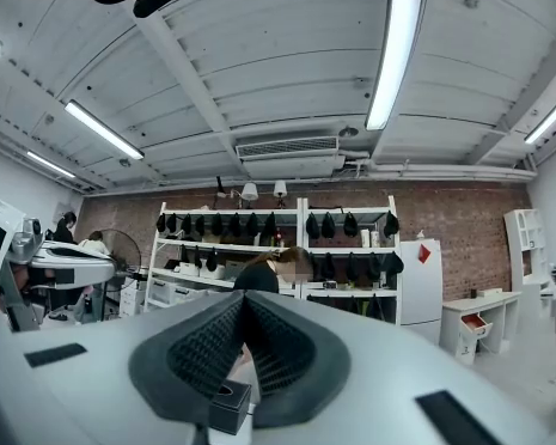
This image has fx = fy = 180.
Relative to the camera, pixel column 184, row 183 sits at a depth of 3.31m.
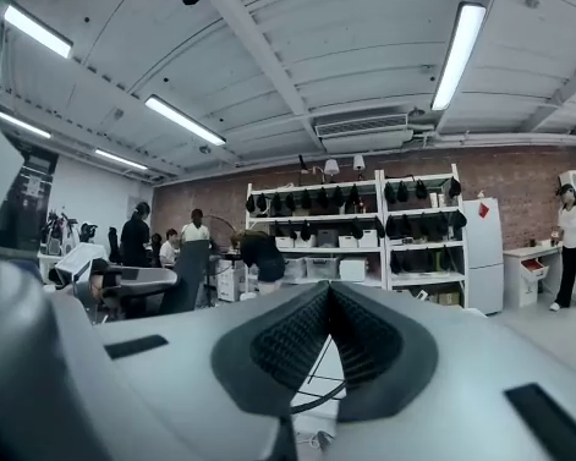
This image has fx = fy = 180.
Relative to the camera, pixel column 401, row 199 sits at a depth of 2.00m.
